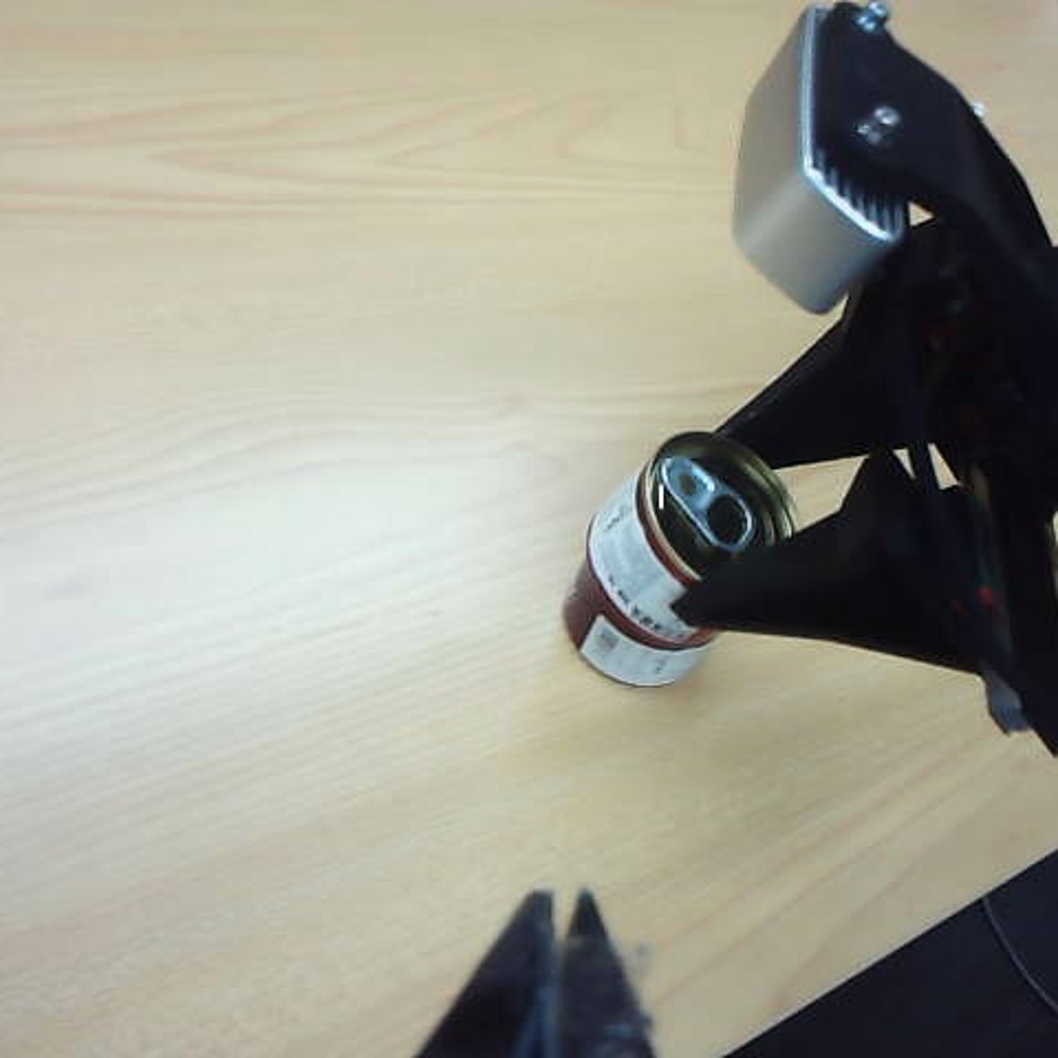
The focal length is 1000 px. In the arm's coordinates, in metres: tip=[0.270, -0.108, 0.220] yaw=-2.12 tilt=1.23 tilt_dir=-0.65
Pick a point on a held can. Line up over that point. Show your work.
Held can: at (706, 499)
Going straight down, the gripper lands: below the picture
Error right in the picture ~ 0.056 m
Error up in the picture ~ 0.170 m
Picture right, in the arm's axes = (cos(yaw), sin(yaw)) = (cos(-2.12), sin(-2.12)) = (-0.522, -0.853)
Picture up, in the arm's axes = (-sin(yaw), cos(yaw)) = (0.853, -0.522)
Move = error right * picture right + error up * picture up = 0.056 * (-0.522, -0.853) + 0.170 * (0.853, -0.522) = (0.116, -0.137) m
Target = tip + move = (0.270, -0.108) + (0.116, -0.137) = (0.386, -0.245) m
Distance to move = sqrt(0.116**2 + (-0.137)**2) = 0.180 m
Lined up already (within 0.02 m)? 0.180 >= 0.02, so no
